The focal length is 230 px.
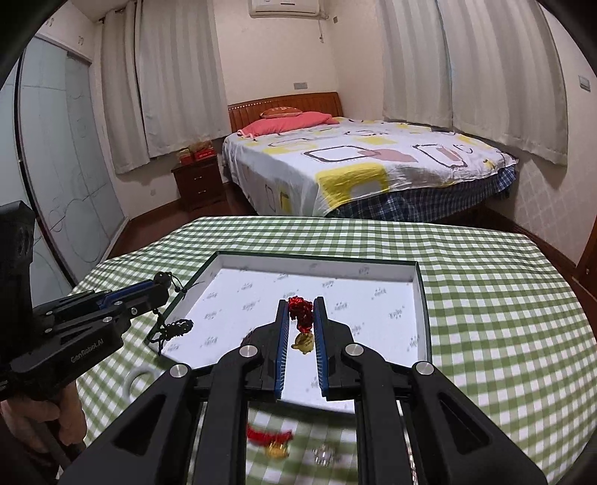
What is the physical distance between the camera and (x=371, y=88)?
1883 mm

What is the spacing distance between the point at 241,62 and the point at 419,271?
274.8 centimetres

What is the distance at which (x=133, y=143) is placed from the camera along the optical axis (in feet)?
5.50

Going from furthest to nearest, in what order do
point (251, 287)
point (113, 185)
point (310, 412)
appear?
point (113, 185)
point (251, 287)
point (310, 412)

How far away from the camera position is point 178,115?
1.78 meters

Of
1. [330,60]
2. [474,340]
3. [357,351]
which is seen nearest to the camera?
[357,351]

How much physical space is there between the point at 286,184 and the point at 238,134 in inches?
66.64

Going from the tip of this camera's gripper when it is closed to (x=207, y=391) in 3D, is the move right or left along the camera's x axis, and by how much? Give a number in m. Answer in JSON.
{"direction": "left", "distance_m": 0.032}

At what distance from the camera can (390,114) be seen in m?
1.75

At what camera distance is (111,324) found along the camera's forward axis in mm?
90

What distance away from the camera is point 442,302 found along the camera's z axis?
26.7 cm

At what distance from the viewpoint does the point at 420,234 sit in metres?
0.44

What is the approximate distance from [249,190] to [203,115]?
1.32m

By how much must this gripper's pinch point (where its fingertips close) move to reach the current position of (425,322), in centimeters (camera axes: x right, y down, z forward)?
(13.5, 4.3, 8.6)

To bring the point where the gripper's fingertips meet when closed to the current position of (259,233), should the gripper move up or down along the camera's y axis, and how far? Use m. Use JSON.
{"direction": "up", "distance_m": 0.074}

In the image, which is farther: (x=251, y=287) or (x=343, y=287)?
(x=251, y=287)

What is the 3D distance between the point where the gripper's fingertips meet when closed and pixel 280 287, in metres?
0.21

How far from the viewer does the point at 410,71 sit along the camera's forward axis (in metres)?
1.27

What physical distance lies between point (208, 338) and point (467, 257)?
0.45 metres

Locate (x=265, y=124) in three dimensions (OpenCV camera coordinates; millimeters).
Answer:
(-341, -1177, 1902)

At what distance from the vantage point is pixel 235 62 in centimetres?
181.1

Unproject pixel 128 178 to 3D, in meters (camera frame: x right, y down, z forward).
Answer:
(-1.902, -0.780, 1.892)

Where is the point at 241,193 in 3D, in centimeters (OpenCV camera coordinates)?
(-61.3, -57.9, 224.6)

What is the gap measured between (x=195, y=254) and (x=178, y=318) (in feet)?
0.68

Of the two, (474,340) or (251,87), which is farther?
(251,87)

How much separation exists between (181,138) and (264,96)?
3.387 feet

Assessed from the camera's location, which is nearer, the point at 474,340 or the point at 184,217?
the point at 474,340
